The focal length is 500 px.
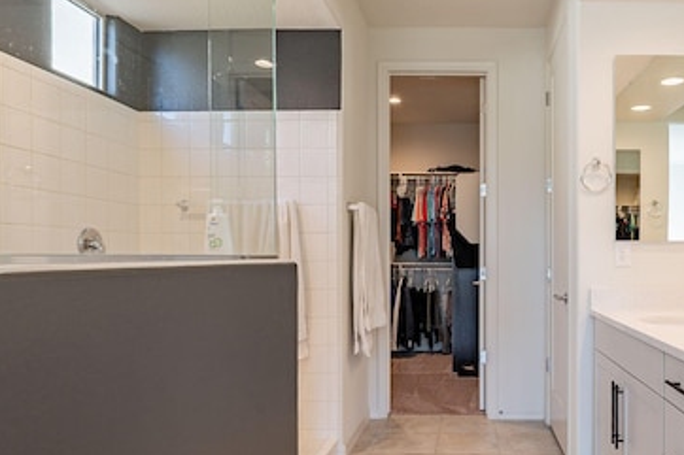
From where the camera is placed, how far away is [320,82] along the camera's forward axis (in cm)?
274

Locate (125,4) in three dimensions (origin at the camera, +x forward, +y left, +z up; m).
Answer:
(2.10, 0.77, 0.82)

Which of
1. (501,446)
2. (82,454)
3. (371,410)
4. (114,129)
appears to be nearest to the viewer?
(82,454)

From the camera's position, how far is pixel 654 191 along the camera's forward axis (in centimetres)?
214

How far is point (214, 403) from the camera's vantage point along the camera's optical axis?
1.44 metres

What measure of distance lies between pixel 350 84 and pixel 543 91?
4.27 ft

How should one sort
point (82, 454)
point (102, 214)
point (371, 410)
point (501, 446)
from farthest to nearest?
point (371, 410) → point (501, 446) → point (102, 214) → point (82, 454)

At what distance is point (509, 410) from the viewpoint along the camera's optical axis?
3.14m

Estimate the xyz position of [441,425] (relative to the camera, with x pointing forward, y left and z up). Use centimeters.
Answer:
(311, -66, -131)

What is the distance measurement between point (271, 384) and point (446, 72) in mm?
2410

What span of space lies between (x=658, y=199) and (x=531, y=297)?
119 cm

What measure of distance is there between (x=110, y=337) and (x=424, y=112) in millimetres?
4684

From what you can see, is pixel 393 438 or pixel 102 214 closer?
pixel 102 214

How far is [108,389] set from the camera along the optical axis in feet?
3.44

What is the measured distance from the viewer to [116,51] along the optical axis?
2.10m

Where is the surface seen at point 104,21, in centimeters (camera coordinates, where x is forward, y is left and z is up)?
(207, 83, 74)

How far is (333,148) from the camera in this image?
8.91 ft

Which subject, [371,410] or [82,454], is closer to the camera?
[82,454]

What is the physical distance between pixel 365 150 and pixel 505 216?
1.02 meters

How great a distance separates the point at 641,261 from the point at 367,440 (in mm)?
1876

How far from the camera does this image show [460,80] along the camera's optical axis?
14.2 ft

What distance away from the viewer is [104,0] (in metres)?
2.07

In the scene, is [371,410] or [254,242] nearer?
[254,242]
